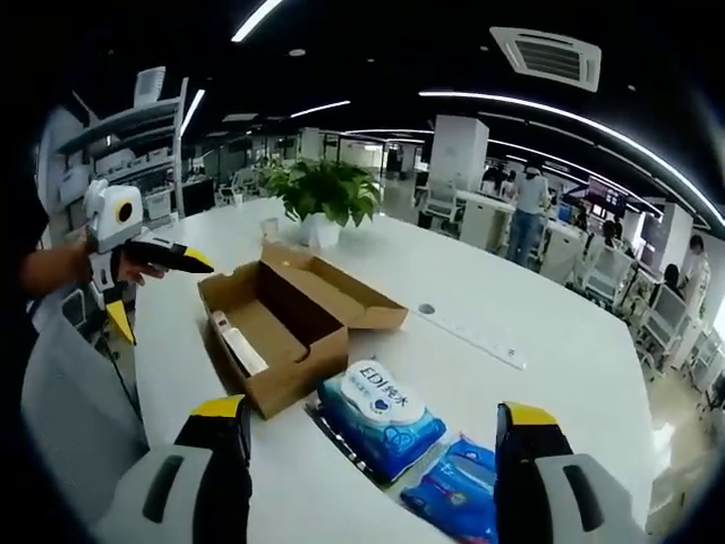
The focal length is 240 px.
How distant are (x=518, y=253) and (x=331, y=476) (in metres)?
2.863

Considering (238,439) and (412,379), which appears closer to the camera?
(238,439)

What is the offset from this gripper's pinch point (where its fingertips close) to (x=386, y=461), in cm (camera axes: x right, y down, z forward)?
(0.2, 12.6, 8.0)

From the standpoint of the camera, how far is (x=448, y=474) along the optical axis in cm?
17.9

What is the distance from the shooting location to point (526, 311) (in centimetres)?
56.4

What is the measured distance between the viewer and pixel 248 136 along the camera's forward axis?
4.728m

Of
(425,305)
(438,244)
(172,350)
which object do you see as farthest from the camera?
(438,244)

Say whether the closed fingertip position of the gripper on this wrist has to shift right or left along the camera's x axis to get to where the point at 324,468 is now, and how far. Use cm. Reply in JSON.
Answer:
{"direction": "left", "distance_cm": 7.0}

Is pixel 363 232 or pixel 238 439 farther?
pixel 363 232

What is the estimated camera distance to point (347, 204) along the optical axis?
702mm

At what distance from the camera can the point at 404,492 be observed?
188 mm

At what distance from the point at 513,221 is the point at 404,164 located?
4213mm

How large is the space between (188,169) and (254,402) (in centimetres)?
670.4

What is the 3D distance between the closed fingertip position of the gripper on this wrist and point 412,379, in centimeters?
25.4

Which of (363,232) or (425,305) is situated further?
(363,232)

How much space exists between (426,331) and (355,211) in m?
0.460

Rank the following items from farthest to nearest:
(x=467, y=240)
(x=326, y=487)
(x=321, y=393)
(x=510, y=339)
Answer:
1. (x=467, y=240)
2. (x=510, y=339)
3. (x=321, y=393)
4. (x=326, y=487)

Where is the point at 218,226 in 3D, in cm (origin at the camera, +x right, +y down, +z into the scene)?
(-79.5, -33.3, 100.0)

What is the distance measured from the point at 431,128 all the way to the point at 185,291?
6.134m

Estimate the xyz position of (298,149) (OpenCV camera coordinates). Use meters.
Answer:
(-2.049, -3.859, 5.422)

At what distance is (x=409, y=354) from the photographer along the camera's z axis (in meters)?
0.410

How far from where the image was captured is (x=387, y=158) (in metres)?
5.646

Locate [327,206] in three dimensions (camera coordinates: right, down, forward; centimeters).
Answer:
(-13.3, -24.3, 64.9)

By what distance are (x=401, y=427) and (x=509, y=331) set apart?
1.264 feet

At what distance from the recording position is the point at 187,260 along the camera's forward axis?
0.233 metres

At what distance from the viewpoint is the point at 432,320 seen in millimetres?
501

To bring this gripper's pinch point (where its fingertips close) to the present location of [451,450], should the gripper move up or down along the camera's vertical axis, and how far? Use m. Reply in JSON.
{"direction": "down", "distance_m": 0.114}
